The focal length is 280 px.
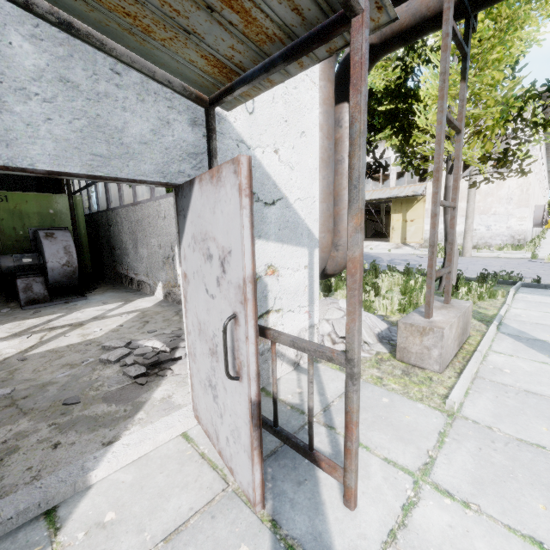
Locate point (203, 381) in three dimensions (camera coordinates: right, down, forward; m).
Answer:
(-0.61, 0.90, 2.34)

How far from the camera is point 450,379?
3406mm

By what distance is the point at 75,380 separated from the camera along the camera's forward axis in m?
3.44

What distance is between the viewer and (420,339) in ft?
11.9

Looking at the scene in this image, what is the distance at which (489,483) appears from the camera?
203cm

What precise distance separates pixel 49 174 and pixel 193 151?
109 cm

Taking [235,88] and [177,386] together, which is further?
[177,386]

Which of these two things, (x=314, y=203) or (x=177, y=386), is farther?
(x=314, y=203)

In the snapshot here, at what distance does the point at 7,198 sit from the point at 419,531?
10502mm

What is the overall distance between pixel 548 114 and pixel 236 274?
30.8m

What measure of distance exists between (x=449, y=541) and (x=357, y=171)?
2264 millimetres

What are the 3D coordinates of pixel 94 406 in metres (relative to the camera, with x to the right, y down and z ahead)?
(-1.90, 1.39, 2.89)

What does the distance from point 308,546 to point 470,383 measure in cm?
273

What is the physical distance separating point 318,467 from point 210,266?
5.93ft

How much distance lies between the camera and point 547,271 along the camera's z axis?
10.8 metres

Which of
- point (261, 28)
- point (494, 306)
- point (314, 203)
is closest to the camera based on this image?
point (261, 28)

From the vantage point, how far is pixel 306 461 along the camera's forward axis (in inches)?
88.9

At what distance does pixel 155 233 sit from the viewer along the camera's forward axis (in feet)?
23.9

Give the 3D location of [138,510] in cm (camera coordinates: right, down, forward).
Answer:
(-94, 163, 190)

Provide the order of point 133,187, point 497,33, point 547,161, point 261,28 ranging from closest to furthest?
point 261,28 < point 497,33 < point 133,187 < point 547,161

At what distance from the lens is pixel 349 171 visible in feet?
5.05

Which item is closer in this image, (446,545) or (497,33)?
(446,545)

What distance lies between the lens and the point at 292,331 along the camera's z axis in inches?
144
